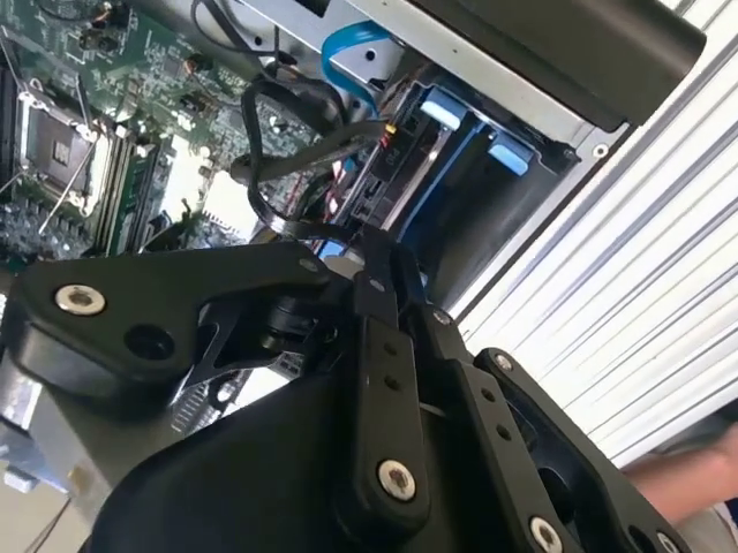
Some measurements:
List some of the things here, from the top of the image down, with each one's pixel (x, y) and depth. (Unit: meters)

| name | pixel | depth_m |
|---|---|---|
| blue flat cable | [367, 31] | 0.164 |
| green motherboard | [177, 107] | 0.345 |

